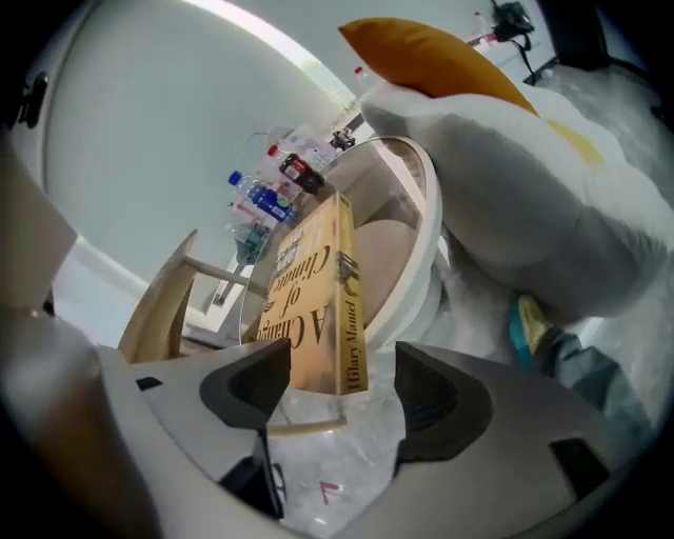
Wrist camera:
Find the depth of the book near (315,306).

14 cm.

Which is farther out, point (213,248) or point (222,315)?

Point (222,315).

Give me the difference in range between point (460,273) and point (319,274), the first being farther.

32 cm.

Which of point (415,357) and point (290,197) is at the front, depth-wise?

Point (415,357).

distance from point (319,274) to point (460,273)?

54 cm.

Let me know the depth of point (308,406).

53 cm.

